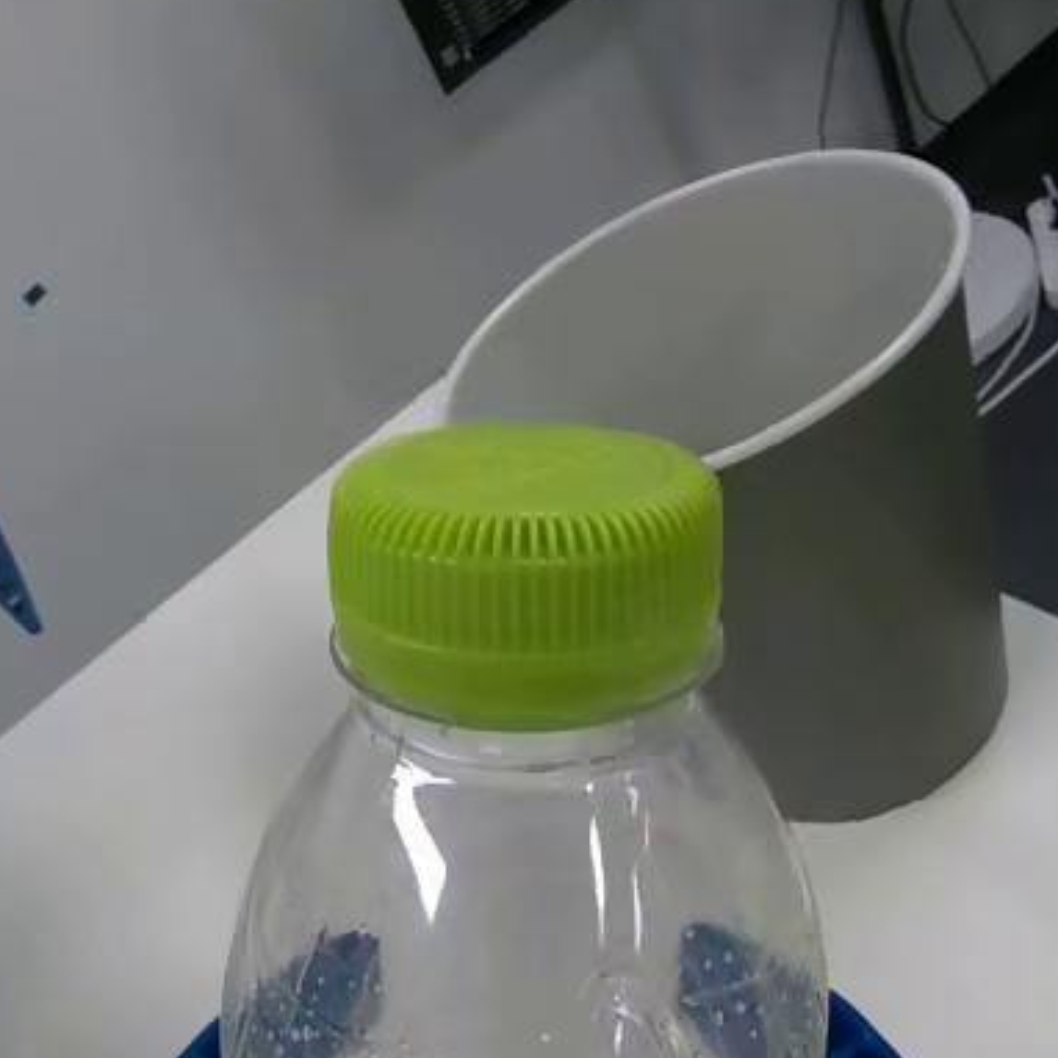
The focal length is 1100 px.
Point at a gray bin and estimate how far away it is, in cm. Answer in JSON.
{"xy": [851, 544], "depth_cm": 36.9}
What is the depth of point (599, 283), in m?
0.492
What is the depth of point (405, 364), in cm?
190.3
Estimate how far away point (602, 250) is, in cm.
48.6
